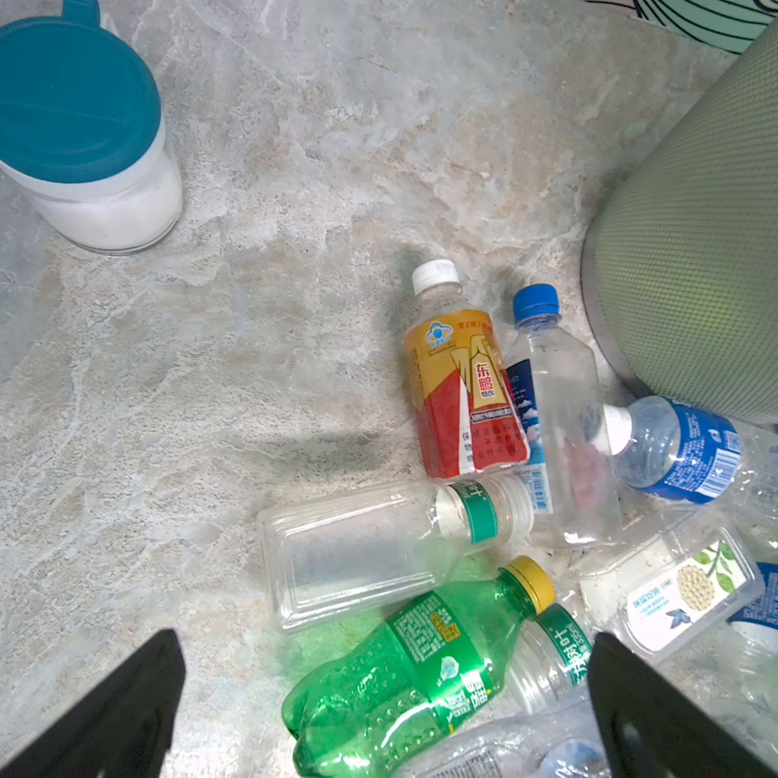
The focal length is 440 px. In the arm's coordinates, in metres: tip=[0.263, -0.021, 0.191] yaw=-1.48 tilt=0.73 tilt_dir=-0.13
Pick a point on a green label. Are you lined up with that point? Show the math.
Green label: at (452, 671)
Spot straight below the gripper: (329, 577)
Offset right in the image: about 0.062 m
Offset up in the image: about -0.044 m
Image right, in the arm's axes = (cos(yaw), sin(yaw)) = (cos(-1.48), sin(-1.48)) = (0.091, -0.996)
Image up, in the arm's axes = (-sin(yaw), cos(yaw)) = (0.996, 0.091)
Move = offset right * image right + offset up * image up = 0.062 * (0.091, -0.996) + (-0.044) * (0.996, 0.091) = (-0.038, -0.066) m
Target = tip + move = (0.263, -0.021) + (-0.038, -0.066) = (0.225, -0.087) m
Distance to move = sqrt((-0.038)^2 + (-0.066)^2) = 0.076 m
Lined up (within 0.02 m)? 0.076 >= 0.02, so no
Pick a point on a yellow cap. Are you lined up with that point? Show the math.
Yellow cap: at (533, 579)
Spot straight below the gripper: (329, 577)
Offset right in the image: about 0.121 m
Offset up in the image: about -0.008 m
Image right, in the arm's axes = (cos(yaw), sin(yaw)) = (cos(-1.48), sin(-1.48)) = (0.091, -0.996)
Image up, in the arm's axes = (-sin(yaw), cos(yaw)) = (0.996, 0.091)
Move = offset right * image right + offset up * image up = 0.121 * (0.091, -0.996) + (-0.008) * (0.996, 0.091) = (0.003, -0.121) m
Target = tip + move = (0.263, -0.021) + (0.003, -0.121) = (0.266, -0.142) m
Distance to move = sqrt(0.003^2 + (-0.121)^2) = 0.121 m
Lined up (within 0.02 m)? 0.121 >= 0.02, so no
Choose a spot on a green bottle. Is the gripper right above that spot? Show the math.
Green bottle: at (378, 703)
Spot straight below the gripper: (329, 577)
Offset right in the image: about 0.027 m
Offset up in the image: about -0.058 m
Image right, in the arm's axes = (cos(yaw), sin(yaw)) = (cos(-1.48), sin(-1.48)) = (0.091, -0.996)
Image up, in the arm's axes = (-sin(yaw), cos(yaw)) = (0.996, 0.091)
Move = offset right * image right + offset up * image up = 0.027 * (0.091, -0.996) + (-0.058) * (0.996, 0.091) = (-0.055, -0.032) m
Target = tip + move = (0.263, -0.021) + (-0.055, -0.032) = (0.208, -0.053) m
Distance to move = sqrt((-0.055)^2 + (-0.032)^2) = 0.064 m
Lined up (within 0.02 m)? 0.064 >= 0.02, so no
